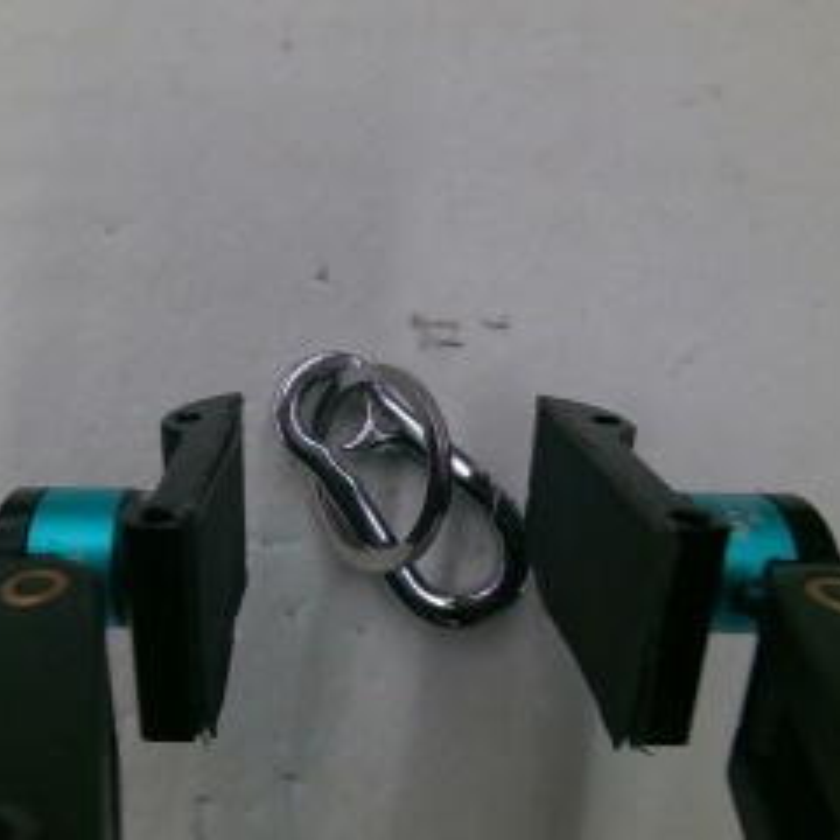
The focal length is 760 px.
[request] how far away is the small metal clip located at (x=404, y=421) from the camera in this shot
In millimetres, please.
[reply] It's 119 mm away.
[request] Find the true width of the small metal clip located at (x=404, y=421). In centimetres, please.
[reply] 2.3 cm wide.
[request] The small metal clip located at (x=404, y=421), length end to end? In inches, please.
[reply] I'd say 1.9 in.
